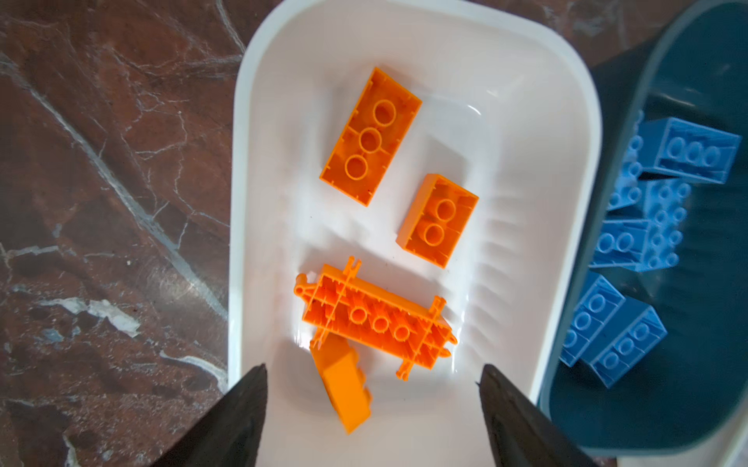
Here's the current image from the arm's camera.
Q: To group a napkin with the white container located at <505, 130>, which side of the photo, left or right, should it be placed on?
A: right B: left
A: A
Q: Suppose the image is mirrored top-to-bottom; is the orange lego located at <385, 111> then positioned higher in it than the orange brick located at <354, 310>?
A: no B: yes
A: A
